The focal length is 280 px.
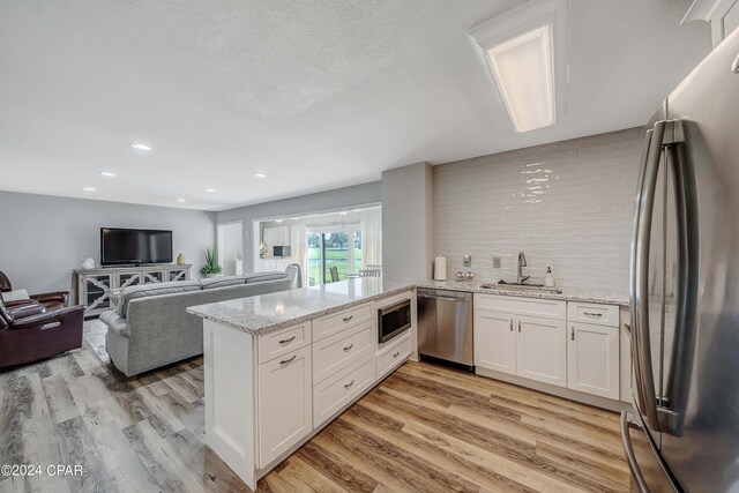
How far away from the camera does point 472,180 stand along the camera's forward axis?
332 centimetres

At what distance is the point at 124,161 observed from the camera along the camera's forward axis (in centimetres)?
318

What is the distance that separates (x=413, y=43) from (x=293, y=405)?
2.16 meters

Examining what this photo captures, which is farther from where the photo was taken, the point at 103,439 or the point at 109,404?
the point at 109,404

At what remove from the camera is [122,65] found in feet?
5.10

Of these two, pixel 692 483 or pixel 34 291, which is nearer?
pixel 692 483

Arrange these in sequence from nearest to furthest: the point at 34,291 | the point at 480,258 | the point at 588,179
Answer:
the point at 588,179 → the point at 480,258 → the point at 34,291

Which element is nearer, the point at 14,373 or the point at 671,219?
the point at 671,219

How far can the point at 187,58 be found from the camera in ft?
4.96

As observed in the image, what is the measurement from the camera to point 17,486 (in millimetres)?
1509

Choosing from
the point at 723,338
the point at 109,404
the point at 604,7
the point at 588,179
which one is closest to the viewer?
the point at 723,338

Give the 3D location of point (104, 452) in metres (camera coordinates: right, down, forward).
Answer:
(-1.67, 1.30, 1.75)

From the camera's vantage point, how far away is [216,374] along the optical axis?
1729 millimetres

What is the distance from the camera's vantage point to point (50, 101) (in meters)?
1.90

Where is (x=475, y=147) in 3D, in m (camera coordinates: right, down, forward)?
(1.11, -1.04, 2.91)

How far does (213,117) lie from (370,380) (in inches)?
99.3

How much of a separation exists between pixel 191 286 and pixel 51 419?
1344 millimetres

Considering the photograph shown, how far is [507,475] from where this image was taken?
1.61 meters

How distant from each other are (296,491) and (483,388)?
180 centimetres

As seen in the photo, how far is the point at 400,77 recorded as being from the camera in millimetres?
1703

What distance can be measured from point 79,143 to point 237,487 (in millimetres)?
3285

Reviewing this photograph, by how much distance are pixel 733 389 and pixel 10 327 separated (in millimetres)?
4988

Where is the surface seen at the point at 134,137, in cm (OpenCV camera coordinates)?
(-216, -100, 254)
